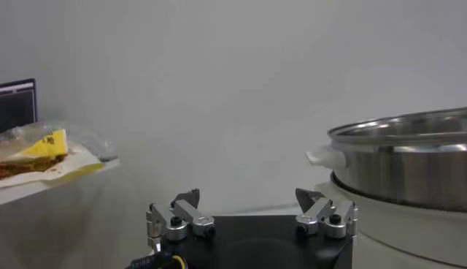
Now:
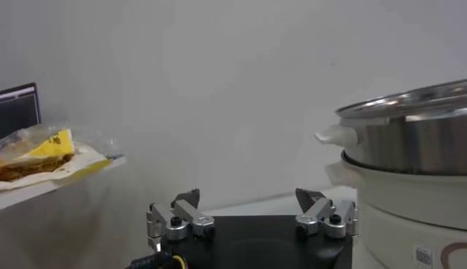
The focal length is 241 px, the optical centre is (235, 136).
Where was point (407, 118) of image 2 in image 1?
[395, 148]
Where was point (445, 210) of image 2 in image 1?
[426, 242]
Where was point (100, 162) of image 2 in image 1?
[93, 165]
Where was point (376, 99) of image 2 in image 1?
[369, 121]
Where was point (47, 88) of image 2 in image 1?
[44, 86]
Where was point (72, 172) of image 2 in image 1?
[64, 174]
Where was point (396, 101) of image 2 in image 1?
[388, 125]
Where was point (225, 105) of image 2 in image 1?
[222, 114]
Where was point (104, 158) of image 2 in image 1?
[97, 161]
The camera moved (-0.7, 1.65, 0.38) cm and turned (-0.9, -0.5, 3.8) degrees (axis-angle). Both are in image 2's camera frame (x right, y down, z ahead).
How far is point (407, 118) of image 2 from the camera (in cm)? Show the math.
In image 1: (395, 148)
Lens distortion: small
Without the rotation = (395, 148) rotated by (0.9, 0.5, -3.8) degrees = (398, 134)
Shift in y = 134 - 118 = 16 px
Pixels from centre = 134 - 136 = -2 px
Depth = (focal length * move down - pixels from centre * move ahead) / shift = (241 * 1.65 - (-2) * 0.38) / 16 = (397.65 - (-0.76)) / 16 = 398.41 / 16 = 24.9 cm
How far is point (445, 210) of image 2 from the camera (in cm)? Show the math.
In image 1: (426, 242)
Lens distortion: small
Without the rotation = (426, 242) rotated by (0.9, 0.5, -3.8) degrees = (435, 225)
Shift in y = 225 - 210 = 15 px
Pixels from centre = 225 - 136 = 89 px
Depth = (focal length * move down - pixels from centre * move ahead) / shift = (241 * 1.65 - 89 * 0.38) / 15 = (397.65 - 33.82) / 15 = 363.83 / 15 = 24.3 cm
